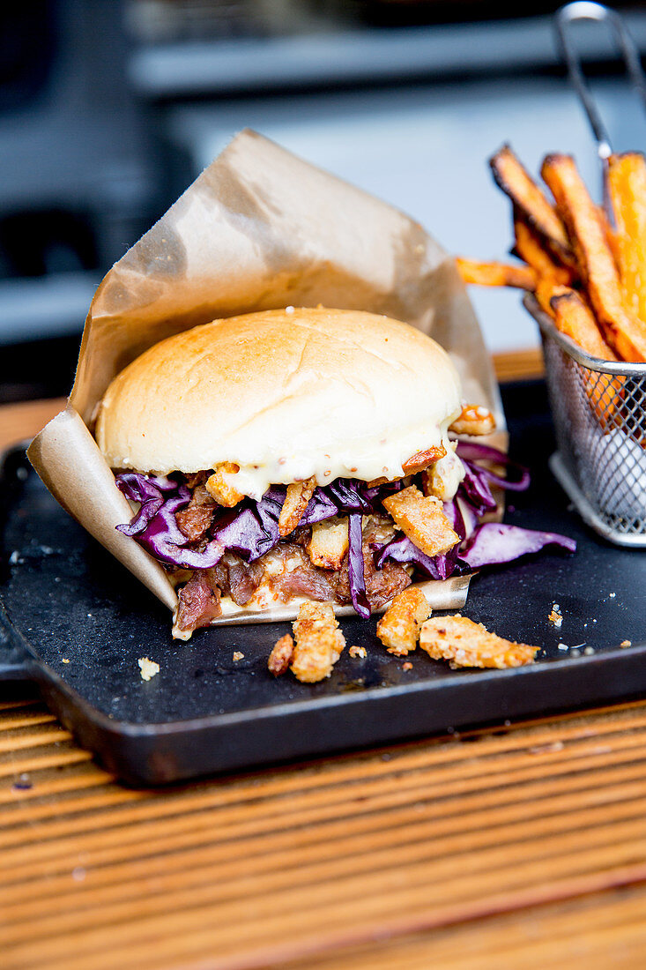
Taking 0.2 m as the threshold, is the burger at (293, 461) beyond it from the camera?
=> Yes
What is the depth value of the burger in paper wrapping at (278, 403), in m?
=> 0.355 m
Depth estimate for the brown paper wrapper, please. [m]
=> 0.404 m
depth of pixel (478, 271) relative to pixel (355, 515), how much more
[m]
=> 0.061 m
